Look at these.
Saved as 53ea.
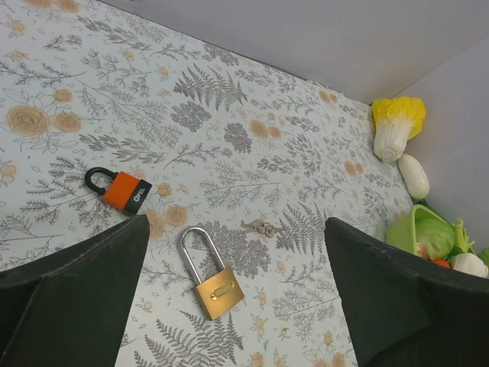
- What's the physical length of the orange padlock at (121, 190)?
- Approximately 7.3 cm.
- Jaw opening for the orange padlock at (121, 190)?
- Approximately 4.2 cm.
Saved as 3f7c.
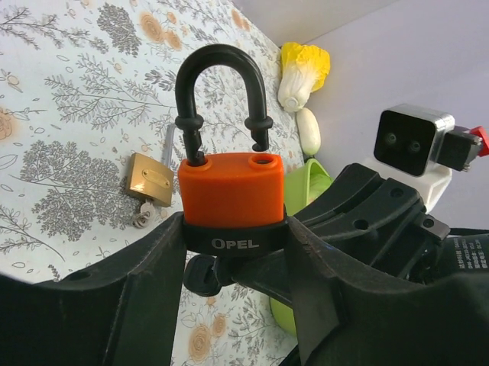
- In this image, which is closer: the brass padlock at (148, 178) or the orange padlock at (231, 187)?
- the orange padlock
